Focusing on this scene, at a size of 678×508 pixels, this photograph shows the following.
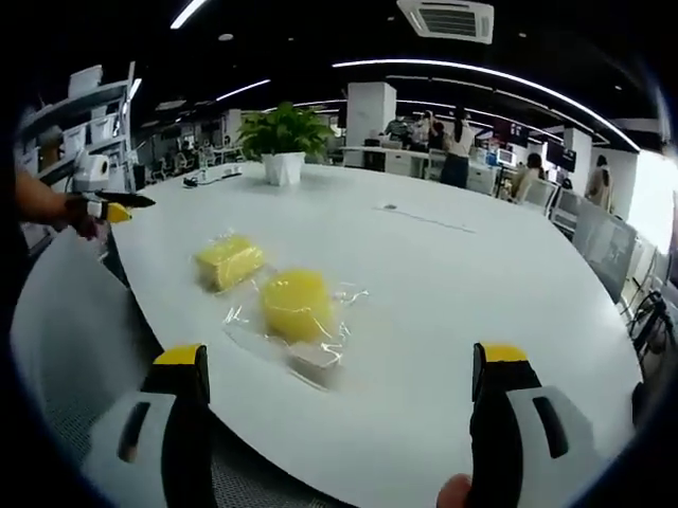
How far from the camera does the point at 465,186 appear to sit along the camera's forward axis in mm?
2428

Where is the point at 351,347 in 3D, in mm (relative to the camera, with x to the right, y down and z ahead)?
(10, 97, 210)

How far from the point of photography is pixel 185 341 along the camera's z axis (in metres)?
0.19

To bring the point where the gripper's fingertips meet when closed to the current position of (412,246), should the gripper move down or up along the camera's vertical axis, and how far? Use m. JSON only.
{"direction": "up", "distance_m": 0.065}

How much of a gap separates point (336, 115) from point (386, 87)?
151.1cm

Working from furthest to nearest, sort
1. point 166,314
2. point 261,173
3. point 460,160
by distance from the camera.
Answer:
1. point 460,160
2. point 261,173
3. point 166,314

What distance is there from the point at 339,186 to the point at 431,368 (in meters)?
0.76

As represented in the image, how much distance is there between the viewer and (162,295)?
246mm

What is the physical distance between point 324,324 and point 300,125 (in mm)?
737

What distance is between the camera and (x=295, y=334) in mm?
212

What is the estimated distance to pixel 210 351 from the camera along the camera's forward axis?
18.6cm

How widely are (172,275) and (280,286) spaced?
21.9 cm

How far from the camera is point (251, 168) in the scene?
4.387ft

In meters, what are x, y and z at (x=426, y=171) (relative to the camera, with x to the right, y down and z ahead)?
(1.289, -1.192, 3.052)

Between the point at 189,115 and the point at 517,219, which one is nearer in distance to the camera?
the point at 517,219

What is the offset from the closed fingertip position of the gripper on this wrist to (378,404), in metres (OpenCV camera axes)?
(0.020, 0.074, 0.026)

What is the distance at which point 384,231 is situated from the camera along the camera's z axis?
1.565 ft

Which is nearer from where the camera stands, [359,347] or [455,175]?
[359,347]

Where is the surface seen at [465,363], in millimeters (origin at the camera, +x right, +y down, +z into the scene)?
(129, 117, 184)

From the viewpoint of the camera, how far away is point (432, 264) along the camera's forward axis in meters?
0.36

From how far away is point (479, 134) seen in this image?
184.13 inches

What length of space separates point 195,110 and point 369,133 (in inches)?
187.24

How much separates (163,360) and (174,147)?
6489mm

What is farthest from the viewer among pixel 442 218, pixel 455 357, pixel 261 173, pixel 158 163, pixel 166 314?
pixel 158 163

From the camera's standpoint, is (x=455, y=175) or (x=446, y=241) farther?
(x=455, y=175)

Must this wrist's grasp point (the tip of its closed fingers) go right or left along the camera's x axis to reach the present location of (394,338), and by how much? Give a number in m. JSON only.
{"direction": "right", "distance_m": 0.046}

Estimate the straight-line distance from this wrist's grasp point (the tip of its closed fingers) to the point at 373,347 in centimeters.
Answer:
9.7
